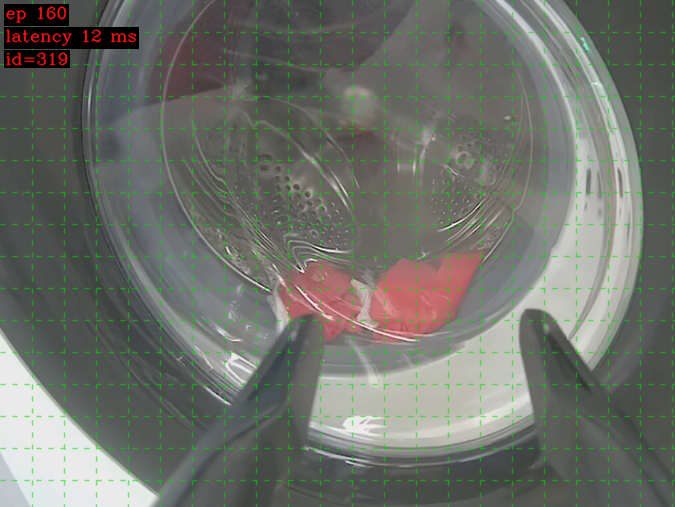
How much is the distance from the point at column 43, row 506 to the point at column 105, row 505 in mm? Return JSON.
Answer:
{"result_mm": 54}
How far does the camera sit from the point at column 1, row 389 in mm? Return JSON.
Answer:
{"result_mm": 419}
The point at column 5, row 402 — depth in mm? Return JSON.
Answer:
{"result_mm": 426}
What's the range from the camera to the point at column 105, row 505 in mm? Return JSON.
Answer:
{"result_mm": 475}
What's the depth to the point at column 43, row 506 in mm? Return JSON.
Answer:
{"result_mm": 479}
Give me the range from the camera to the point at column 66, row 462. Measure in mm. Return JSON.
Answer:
{"result_mm": 452}
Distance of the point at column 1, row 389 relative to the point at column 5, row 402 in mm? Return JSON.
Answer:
{"result_mm": 14}
